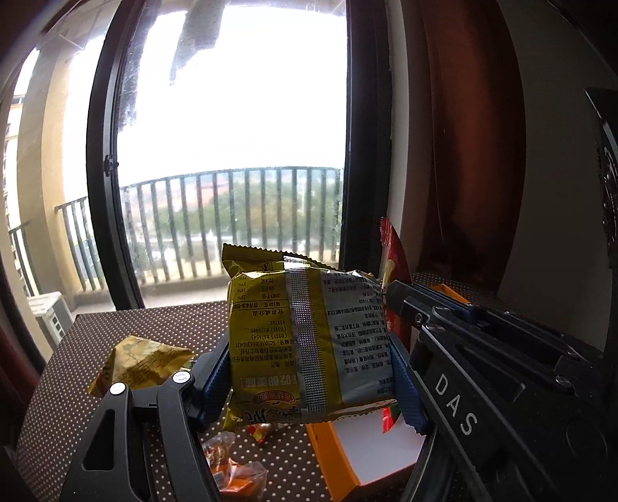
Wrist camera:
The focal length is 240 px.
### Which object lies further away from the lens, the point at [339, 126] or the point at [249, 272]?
the point at [339, 126]

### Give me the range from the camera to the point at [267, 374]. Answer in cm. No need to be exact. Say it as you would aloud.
nine centimetres

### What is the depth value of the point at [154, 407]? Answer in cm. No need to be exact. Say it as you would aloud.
six centimetres

